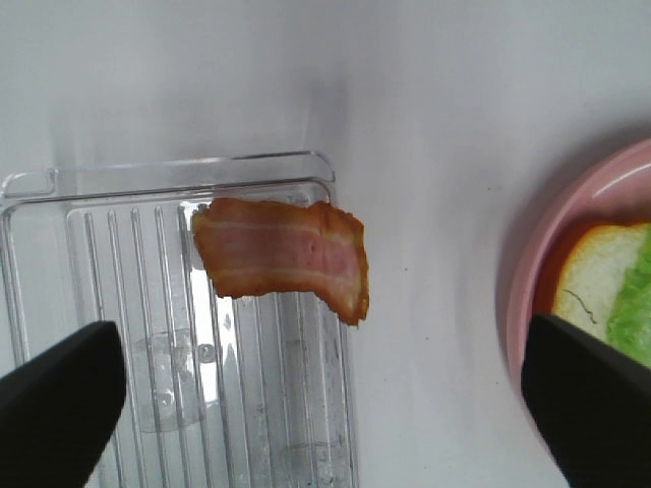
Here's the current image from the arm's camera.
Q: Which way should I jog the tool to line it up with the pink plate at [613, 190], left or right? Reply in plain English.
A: From what I can see, right.
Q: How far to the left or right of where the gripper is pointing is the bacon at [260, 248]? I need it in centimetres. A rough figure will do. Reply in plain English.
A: 3cm left to line up with the bacon at [260, 248].
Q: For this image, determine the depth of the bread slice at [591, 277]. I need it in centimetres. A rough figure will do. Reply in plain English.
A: 25cm.
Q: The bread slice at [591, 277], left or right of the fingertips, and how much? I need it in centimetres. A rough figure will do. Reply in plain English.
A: Just about 14cm right.
